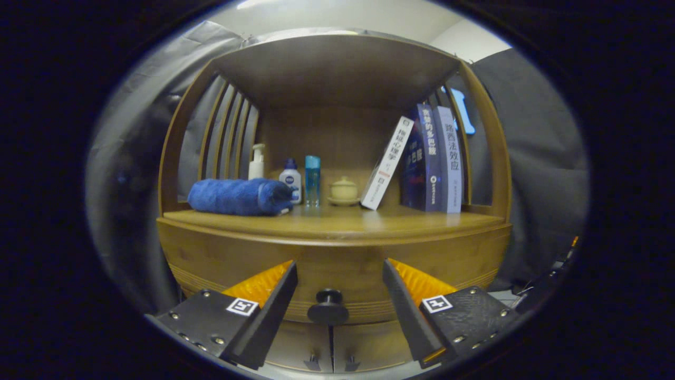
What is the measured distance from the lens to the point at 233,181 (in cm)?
24.2

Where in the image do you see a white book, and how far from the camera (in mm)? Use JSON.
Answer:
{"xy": [387, 162], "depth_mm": 344}

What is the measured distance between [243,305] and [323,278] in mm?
103

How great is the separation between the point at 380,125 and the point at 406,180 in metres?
0.239

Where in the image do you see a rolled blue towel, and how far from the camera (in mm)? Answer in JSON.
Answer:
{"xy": [237, 196], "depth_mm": 222}

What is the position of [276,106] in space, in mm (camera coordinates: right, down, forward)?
(-220, -353, 486)

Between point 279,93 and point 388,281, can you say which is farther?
point 279,93

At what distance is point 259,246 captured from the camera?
0.502 feet

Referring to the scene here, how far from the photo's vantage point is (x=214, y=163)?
303mm

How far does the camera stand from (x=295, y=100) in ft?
1.483

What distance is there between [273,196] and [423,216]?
243 mm

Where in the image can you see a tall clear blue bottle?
[312, 179]

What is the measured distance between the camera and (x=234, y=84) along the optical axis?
285mm

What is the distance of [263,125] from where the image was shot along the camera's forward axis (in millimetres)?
508

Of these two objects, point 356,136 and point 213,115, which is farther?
point 356,136

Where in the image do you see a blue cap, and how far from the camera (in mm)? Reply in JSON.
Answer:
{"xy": [290, 164], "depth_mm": 451}

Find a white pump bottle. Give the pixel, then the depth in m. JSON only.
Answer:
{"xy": [257, 161], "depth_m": 0.428}

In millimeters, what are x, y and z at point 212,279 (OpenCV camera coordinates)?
(-165, 121, 150)

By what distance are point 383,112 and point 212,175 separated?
554 mm

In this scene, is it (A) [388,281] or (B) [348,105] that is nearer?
(A) [388,281]

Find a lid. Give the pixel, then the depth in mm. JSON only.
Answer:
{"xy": [344, 182], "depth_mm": 411}

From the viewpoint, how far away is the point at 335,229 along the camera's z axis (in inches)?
6.99

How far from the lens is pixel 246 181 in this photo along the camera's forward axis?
9.50 inches
